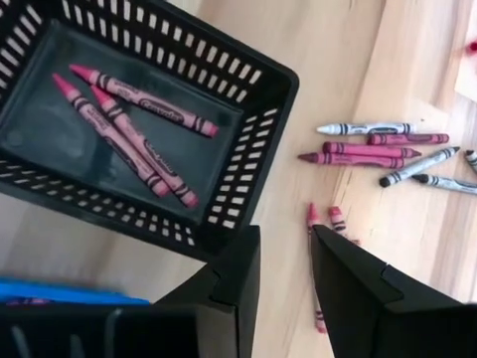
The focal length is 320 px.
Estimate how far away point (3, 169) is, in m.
0.152
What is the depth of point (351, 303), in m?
0.073
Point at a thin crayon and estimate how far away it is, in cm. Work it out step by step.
Location: (115, 113)
Edge pixels: (92, 86), (195, 206)
Apparent size = √((195 - 92)² + (206 - 86)²) = 158 px
Real size ≈ 9.3 cm
Depth = focal length × real size / apparent size = 320 × 9.3 / 158 = 18.8 cm
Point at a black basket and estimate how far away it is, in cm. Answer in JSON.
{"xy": [23, 148], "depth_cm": 17.8}
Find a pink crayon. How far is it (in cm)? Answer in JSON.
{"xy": [341, 148], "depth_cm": 23.9}
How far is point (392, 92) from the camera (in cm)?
26.9
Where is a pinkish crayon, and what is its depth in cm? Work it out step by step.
Location: (108, 84)
Edge pixels: (70, 65), (215, 133)
Apparent size = √((215 - 70)² + (133 - 65)²) = 160 px
Real size ≈ 9.2 cm
Depth = focal length × real size / apparent size = 320 × 9.2 / 160 = 18.4 cm
